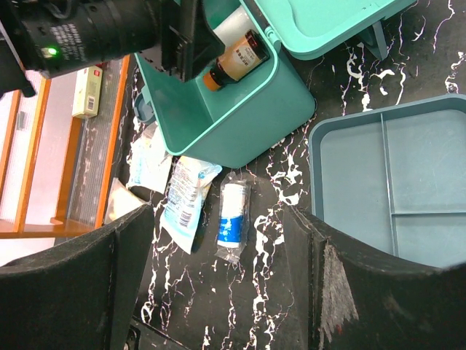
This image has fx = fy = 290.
the white-blue packet at (x=193, y=175) left or right of hand = left
